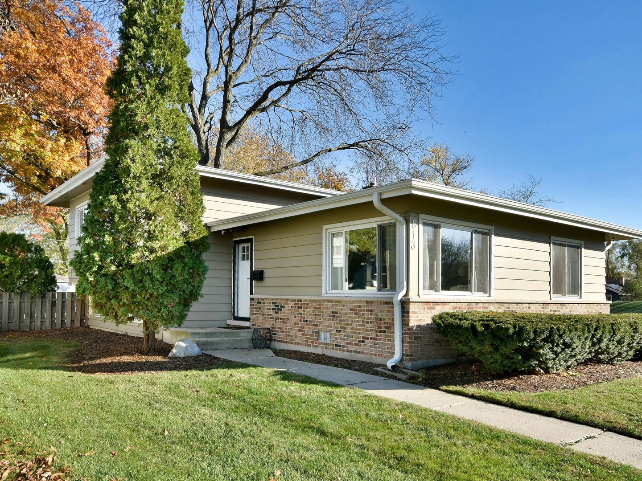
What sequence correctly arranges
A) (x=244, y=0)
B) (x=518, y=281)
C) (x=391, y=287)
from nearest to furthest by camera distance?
(x=391, y=287), (x=518, y=281), (x=244, y=0)

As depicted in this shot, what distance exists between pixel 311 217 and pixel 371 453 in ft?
19.2

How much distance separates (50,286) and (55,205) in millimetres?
3476

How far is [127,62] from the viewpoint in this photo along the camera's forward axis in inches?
323

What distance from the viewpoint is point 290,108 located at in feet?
63.6

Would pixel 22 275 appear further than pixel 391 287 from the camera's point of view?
Yes

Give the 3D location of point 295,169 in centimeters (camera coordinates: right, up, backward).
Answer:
(-136, 378, -2636)

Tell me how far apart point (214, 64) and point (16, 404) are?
54.3ft

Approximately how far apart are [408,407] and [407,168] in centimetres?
1436

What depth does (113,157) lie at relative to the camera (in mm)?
8103

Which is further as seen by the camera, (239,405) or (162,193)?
(162,193)

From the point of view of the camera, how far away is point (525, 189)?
29191 millimetres

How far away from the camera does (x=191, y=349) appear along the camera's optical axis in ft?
28.5

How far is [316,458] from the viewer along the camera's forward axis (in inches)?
147

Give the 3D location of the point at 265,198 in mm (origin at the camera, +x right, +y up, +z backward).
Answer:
(-1345, 1033, -12085)

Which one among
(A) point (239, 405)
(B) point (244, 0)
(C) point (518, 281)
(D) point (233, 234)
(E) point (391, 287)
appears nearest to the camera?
(A) point (239, 405)

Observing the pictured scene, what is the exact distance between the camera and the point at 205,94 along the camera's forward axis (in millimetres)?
18986

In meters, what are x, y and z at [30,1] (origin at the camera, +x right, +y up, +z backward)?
(-9.19, 7.58, -15.78)

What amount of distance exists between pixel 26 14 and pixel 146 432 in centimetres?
1599

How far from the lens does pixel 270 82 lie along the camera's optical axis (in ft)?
63.2

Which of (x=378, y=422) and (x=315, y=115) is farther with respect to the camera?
(x=315, y=115)

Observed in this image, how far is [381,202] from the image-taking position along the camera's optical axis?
7.80 metres

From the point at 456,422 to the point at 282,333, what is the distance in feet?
18.1
